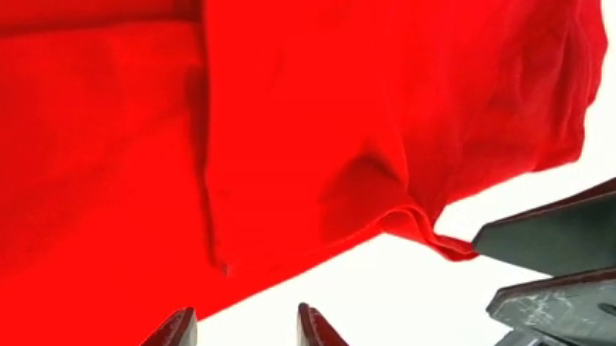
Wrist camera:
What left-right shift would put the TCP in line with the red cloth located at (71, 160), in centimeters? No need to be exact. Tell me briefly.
Roughly 5 cm to the left.

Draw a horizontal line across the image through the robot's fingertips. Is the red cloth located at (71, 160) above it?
Yes.

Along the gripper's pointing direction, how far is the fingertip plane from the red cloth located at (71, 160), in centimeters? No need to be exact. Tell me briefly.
4 cm ahead.

